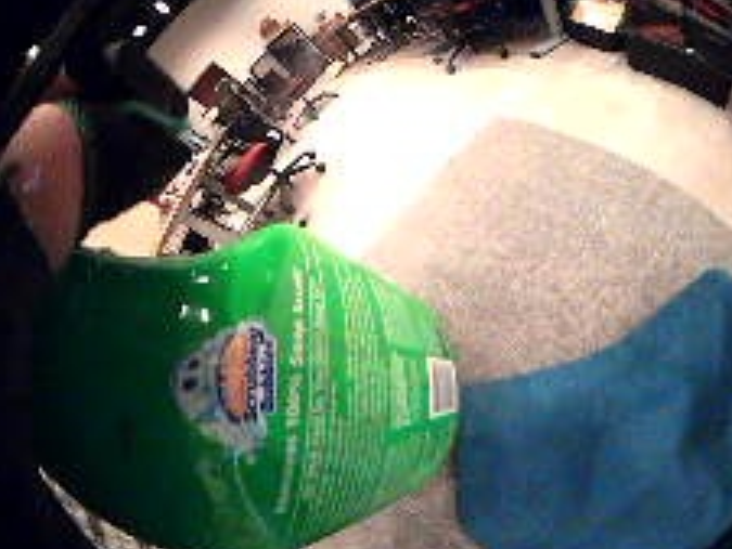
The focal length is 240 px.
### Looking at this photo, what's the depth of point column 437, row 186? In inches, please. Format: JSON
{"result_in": 8.0}

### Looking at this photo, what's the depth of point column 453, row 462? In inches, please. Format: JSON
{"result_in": 4.3}

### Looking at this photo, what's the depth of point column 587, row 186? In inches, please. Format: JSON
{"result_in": 4.8}

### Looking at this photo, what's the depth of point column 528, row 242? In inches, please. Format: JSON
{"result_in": 5.3}

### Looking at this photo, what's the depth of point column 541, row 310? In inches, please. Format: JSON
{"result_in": 4.5}

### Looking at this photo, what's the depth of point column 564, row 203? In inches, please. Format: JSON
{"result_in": 5.1}

